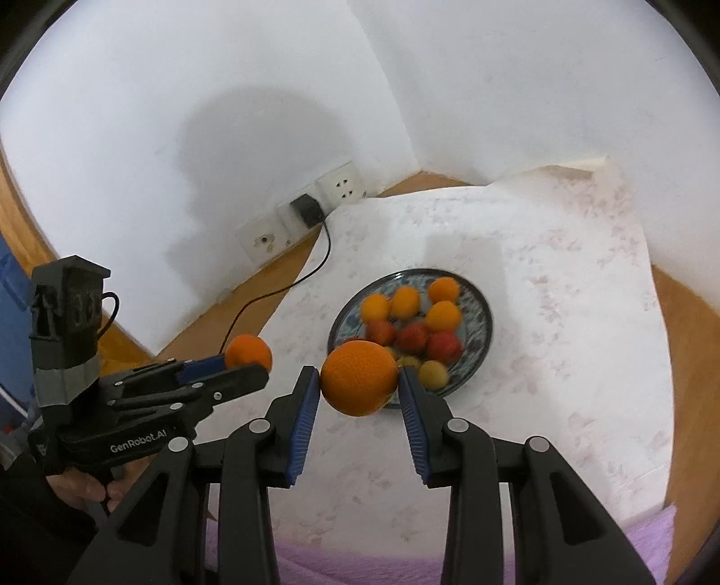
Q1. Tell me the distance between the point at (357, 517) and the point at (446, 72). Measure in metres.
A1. 0.585

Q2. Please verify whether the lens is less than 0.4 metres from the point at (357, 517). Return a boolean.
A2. true

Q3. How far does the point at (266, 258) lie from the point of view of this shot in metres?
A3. 0.525

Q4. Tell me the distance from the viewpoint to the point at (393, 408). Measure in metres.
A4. 0.242

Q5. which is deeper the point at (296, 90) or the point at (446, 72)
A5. point at (296, 90)

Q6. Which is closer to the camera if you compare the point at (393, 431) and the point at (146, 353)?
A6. point at (393, 431)

